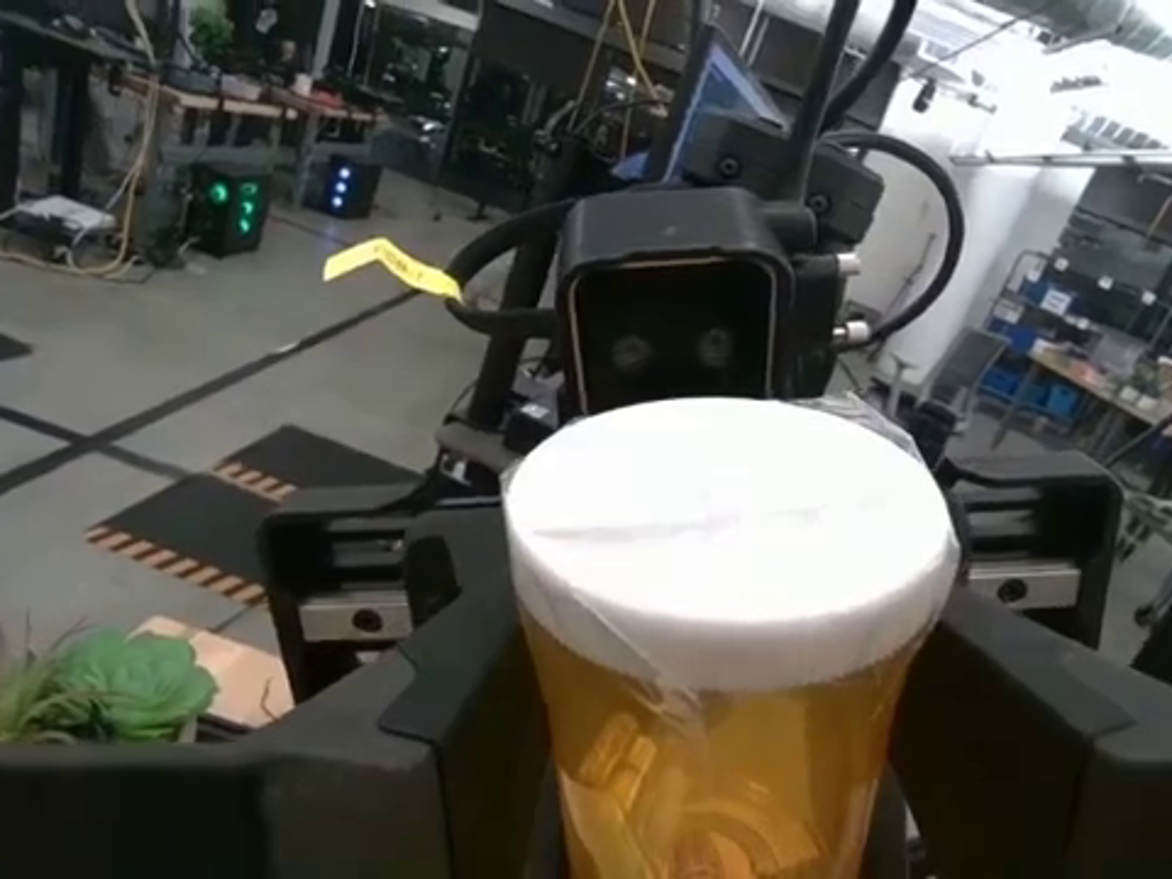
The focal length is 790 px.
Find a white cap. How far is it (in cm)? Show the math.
Position in the image: (733, 540)
Edge pixels: (511, 544), (955, 544)
Apparent size = 955 - 511 = 444 px
True size ≈ 4.2 cm
Distance from the camera = focal length × true size / apparent size = 790 × 4.2 / 444 = 7.5 cm
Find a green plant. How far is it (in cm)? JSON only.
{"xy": [135, 684], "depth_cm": 48.1}
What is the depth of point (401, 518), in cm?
16.9
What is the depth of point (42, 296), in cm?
314.6
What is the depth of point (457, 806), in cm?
6.5
